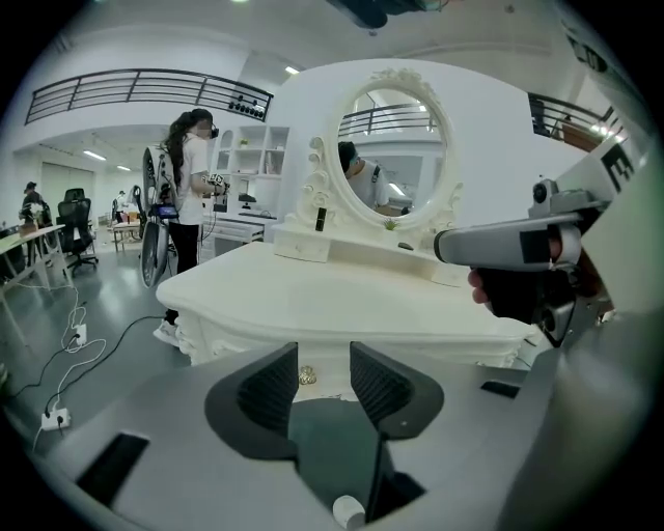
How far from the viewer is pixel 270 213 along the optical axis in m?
2.057

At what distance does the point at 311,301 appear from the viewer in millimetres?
275

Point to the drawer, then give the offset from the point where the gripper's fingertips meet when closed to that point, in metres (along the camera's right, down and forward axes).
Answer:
(332, 371), offset (-0.005, 0.123, 0.120)

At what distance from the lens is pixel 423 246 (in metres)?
0.524

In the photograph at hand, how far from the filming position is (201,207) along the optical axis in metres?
0.805

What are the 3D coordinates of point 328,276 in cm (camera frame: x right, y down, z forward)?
(-0.5, 2.9, 40.0)

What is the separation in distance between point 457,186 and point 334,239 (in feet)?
1.821

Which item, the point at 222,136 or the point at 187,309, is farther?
the point at 222,136

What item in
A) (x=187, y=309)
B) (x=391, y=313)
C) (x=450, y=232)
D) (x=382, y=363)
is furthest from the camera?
(x=391, y=313)

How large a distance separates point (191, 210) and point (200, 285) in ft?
2.914

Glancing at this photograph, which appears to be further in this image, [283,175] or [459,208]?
[283,175]

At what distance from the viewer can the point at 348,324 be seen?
229 mm

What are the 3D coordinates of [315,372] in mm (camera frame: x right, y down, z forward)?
(-24, 178, 228)

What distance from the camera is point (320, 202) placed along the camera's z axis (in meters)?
0.509

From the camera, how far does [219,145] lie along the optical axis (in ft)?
4.785

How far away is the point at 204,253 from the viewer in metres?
1.537

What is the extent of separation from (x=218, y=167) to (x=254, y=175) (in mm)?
564

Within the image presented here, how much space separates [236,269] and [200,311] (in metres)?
0.159
